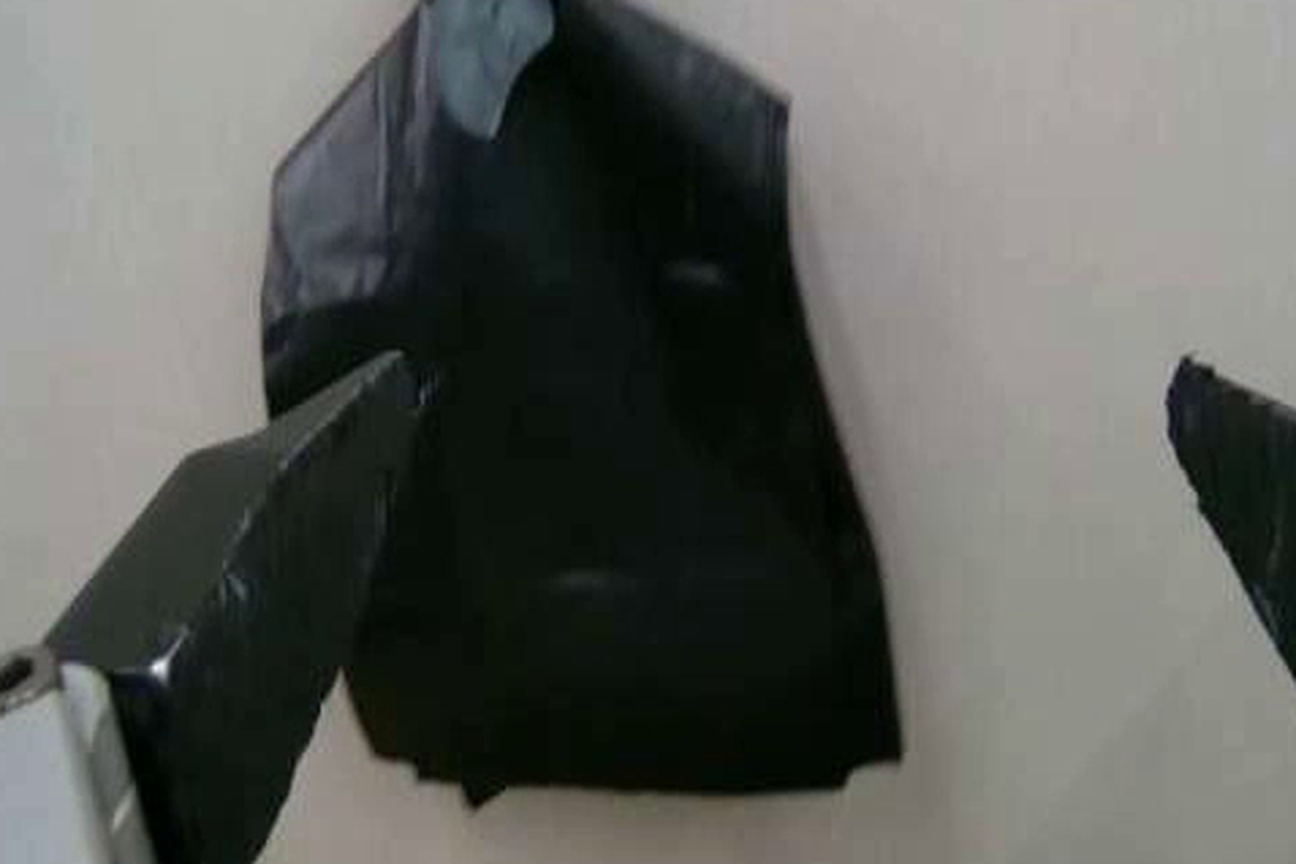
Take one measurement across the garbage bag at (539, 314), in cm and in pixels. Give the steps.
Real size ≈ 28.4 cm
Edges: (264, 369), (792, 264)
Size in the image = √((792 − 264)² + (369 − 264)²) = 538 px
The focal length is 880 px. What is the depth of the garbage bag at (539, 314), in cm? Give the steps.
Distance = focal length × real size / size in the image = 880 × 28.4 / 538 = 46.5 cm
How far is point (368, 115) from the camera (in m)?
0.45
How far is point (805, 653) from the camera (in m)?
0.47
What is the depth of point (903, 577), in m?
0.54
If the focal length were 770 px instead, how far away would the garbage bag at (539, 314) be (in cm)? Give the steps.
Distance = focal length × real size / size in the image = 770 × 28.4 / 538 = 40.6 cm
